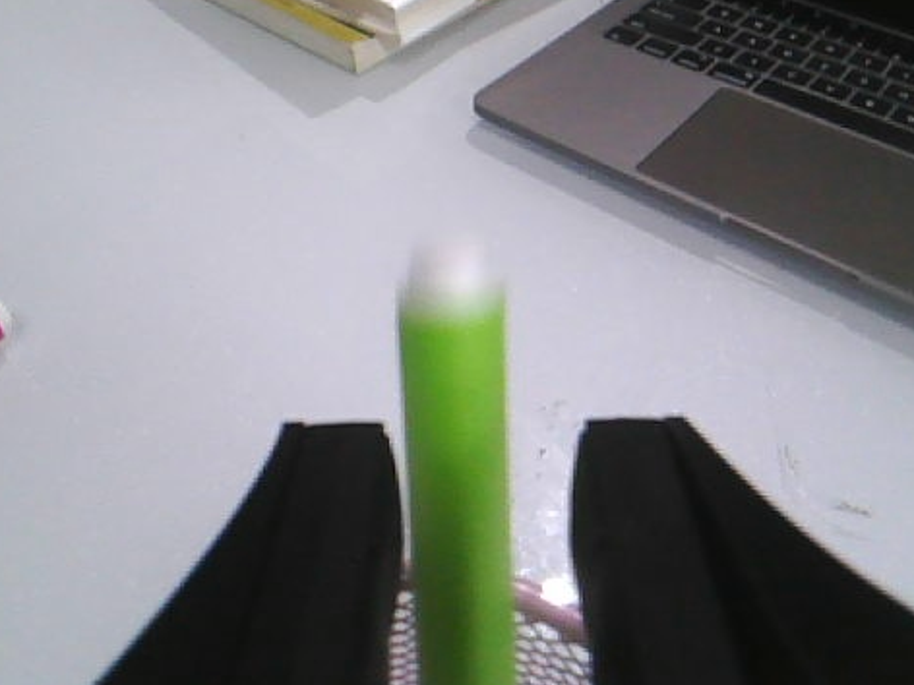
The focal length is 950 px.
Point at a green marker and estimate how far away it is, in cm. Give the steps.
Location: (450, 300)
Edge pixels: (409, 484), (506, 482)
Apparent size = sqrt((506 - 409)^2 + (484 - 482)^2) = 97 px
Physical size ≈ 1.1 cm
Depth = focal length * physical size / apparent size = 950 * 1.1 / 97 = 10.8 cm
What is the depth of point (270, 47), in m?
0.471
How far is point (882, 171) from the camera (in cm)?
40.0
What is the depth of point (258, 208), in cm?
37.8
